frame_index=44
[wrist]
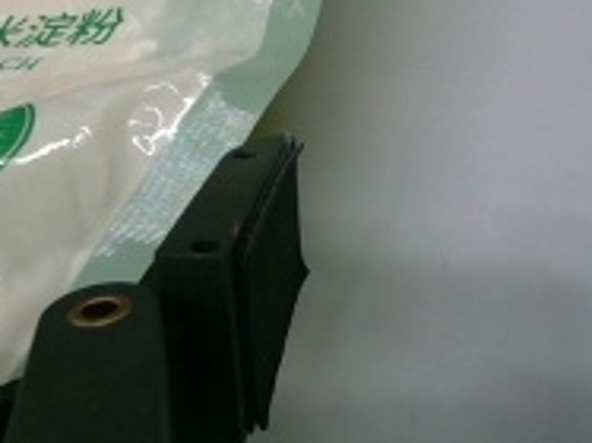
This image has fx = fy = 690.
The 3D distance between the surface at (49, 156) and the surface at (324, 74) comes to 8.6 cm.
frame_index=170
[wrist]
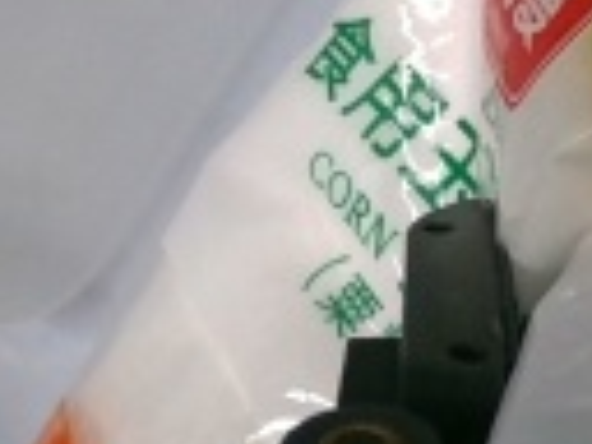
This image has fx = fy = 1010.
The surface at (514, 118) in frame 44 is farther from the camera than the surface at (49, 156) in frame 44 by 4.7 cm.
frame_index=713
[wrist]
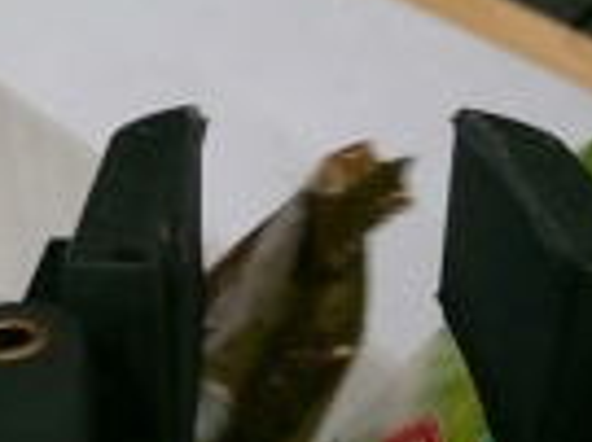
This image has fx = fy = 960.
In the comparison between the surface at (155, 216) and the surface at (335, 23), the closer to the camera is the surface at (155, 216).
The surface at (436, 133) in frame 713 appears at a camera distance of 39.3 cm.
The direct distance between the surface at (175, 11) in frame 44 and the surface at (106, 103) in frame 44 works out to 3.5 cm.
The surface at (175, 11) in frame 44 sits 13.9 cm from the camera.
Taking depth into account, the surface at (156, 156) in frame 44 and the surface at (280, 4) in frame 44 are 4.5 cm apart.
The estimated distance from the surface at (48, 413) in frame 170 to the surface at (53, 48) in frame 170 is 7.4 cm.
